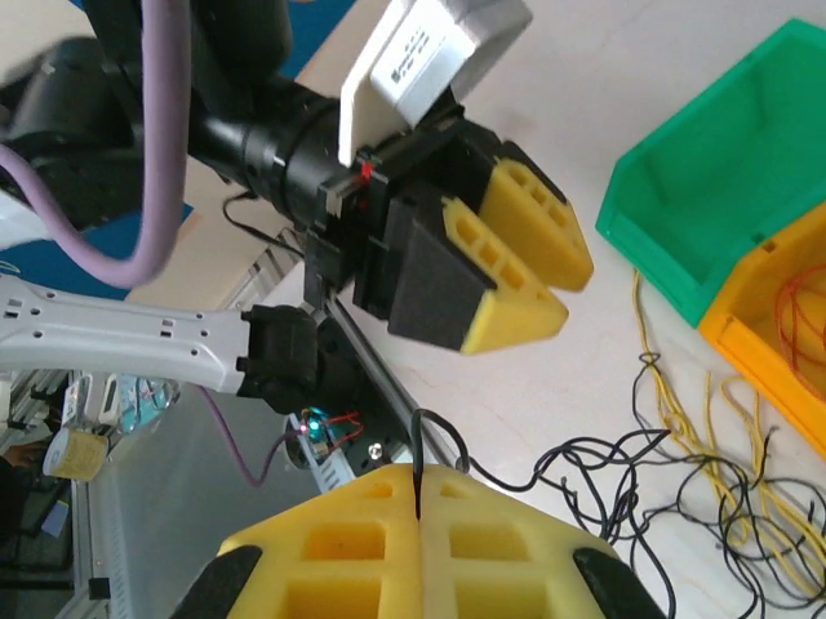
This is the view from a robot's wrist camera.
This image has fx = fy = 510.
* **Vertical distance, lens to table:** 40.1 cm.
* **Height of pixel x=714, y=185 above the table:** 0.0 cm.
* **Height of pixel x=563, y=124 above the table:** 0.0 cm.
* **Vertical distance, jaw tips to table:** 32.0 cm.
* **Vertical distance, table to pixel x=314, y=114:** 30.0 cm.
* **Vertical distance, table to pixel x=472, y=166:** 25.0 cm.
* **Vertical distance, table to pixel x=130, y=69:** 35.6 cm.
